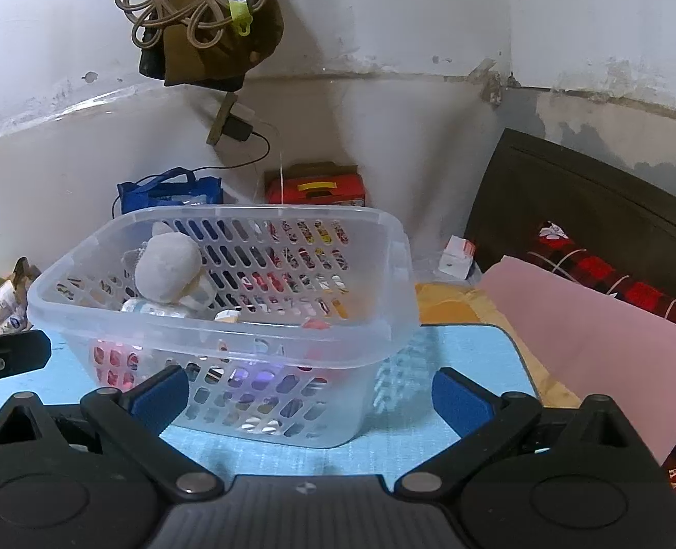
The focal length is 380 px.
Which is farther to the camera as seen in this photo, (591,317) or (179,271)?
(591,317)

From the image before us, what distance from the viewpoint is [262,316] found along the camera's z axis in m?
0.383

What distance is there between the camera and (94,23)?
61.8cm

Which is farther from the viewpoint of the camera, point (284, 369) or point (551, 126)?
point (551, 126)

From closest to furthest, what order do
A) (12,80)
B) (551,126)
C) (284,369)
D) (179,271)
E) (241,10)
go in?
(284,369)
(179,271)
(241,10)
(12,80)
(551,126)

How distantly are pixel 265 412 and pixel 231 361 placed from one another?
5.3cm

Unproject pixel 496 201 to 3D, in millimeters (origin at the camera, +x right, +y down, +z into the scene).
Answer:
(485, -223, 1088)

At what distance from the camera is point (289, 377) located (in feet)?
0.740

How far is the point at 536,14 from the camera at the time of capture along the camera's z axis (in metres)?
0.822

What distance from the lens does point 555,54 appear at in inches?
32.31

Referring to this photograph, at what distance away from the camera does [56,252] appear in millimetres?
836

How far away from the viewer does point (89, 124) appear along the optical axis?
727 millimetres

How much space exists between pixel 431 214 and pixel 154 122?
0.841 meters

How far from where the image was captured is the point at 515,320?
71.1 centimetres

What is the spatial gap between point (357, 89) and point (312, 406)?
0.888 meters

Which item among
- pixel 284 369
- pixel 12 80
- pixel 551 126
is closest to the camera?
pixel 284 369

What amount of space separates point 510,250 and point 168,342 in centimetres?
102.3

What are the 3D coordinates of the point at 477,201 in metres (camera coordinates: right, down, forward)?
(0.451, -0.236, 1.170)

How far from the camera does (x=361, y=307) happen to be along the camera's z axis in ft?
1.219

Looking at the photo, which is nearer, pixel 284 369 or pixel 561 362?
pixel 284 369

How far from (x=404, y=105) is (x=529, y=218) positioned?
46.3 cm

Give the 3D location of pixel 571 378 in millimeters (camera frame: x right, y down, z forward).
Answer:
(418, 181, 572)

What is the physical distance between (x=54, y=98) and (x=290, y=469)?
95.2 cm
